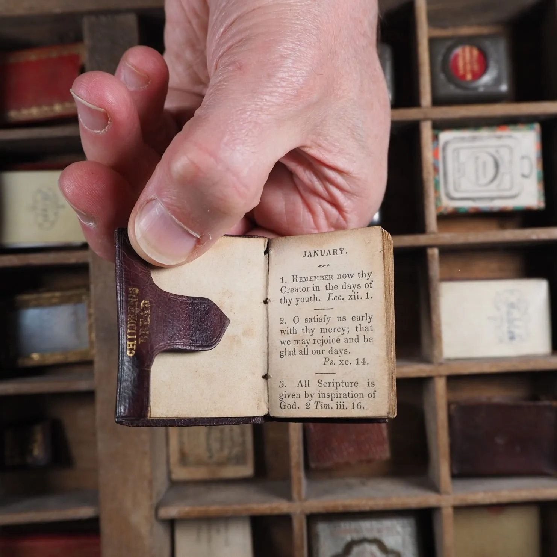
### Grasp planning: width of the book page at x=330, y=327?
A. 6.9 centimetres
B. 3.4 centimetres
C. 14.0 centimetres
B. 3.4 centimetres

### I'd like to know which is nearer the camera: the book page at x=330, y=327 or the red leather book at x=346, y=444.
A. the red leather book
B. the book page
B. the book page

### which is bigger between the miniature book at x=258, y=331 and the book page at x=330, y=327
A. the miniature book
B. the book page
A. the miniature book

### Tell me the width of the small boxed item at x=489, y=169 in the real world.
A. 2.3 centimetres
B. 3.3 centimetres
C. 4.8 centimetres
D. 6.9 centimetres
C. 4.8 centimetres

### What's the z-distance of the small boxed item at x=489, y=169 from the camera?
A. 34.4 centimetres
B. 69.2 centimetres
A. 34.4 centimetres

### need distance the red leather book at x=346, y=444 to the small boxed item at x=489, y=169
A. 45.9 centimetres
B. 25.2 centimetres
C. 7.6 centimetres
D. 13.8 centimetres
D. 13.8 centimetres

